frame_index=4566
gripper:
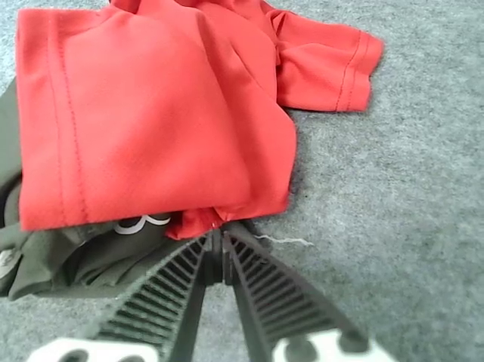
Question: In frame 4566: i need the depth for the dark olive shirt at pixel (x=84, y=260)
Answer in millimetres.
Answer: 167 millimetres.

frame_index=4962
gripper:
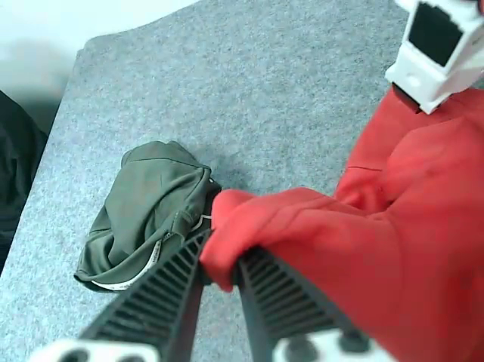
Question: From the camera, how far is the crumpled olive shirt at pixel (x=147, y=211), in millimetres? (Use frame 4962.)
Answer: 276 millimetres.

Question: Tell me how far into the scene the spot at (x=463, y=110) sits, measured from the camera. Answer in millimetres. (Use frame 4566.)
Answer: 223 millimetres.

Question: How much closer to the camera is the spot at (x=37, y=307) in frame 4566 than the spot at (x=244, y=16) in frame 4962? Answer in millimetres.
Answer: 264 millimetres.

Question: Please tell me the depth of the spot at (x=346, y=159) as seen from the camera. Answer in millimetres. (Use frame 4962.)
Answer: 302 millimetres.

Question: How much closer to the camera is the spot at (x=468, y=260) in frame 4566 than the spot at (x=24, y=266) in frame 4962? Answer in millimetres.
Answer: 257 millimetres.

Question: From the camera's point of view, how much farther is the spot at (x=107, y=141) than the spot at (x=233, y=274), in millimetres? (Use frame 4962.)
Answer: 349 millimetres.

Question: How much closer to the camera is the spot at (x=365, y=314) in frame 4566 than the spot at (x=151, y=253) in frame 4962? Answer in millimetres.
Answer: 102 millimetres.

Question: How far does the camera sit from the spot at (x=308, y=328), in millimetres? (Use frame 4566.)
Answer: 81 millimetres.

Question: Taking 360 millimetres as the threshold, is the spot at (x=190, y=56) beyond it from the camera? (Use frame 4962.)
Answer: Yes.

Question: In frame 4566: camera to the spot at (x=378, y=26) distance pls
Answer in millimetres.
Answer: 263 millimetres.

